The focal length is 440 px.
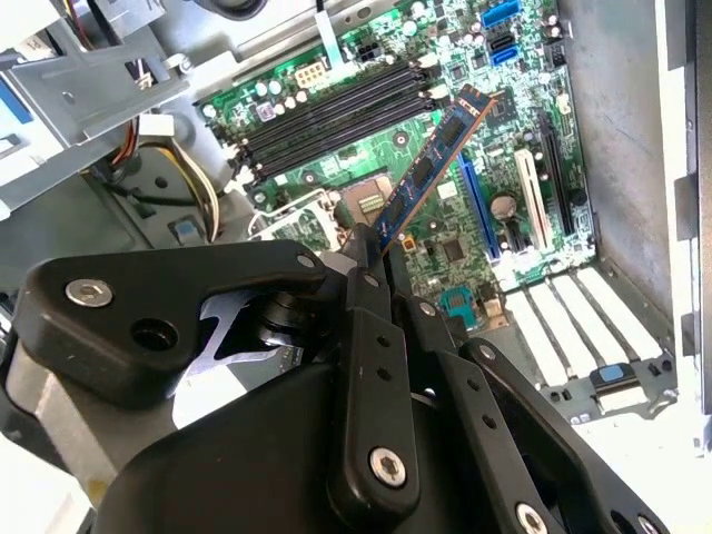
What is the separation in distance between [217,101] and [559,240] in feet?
0.95

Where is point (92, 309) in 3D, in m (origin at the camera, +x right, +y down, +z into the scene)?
(-0.041, 0.007, 0.068)

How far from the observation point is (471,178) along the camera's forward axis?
0.33 m

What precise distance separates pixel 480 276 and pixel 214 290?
1.079 ft

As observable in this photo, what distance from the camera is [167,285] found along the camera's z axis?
0.08 metres

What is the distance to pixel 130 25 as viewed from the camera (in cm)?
24.8

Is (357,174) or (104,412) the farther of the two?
(357,174)

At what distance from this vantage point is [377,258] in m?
0.14

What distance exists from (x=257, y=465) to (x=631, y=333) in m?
0.32

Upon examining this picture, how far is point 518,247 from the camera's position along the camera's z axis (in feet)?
1.19

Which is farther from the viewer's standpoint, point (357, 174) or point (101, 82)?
point (357, 174)

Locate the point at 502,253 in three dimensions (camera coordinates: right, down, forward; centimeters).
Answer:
(12.3, -1.1, 36.7)

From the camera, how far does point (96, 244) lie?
318 millimetres

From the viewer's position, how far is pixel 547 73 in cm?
29.8

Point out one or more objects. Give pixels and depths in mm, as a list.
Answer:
- ram (434, 167): 142 mm

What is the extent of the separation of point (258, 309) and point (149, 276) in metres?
0.03

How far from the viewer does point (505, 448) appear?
75 mm

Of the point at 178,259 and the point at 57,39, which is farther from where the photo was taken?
the point at 57,39
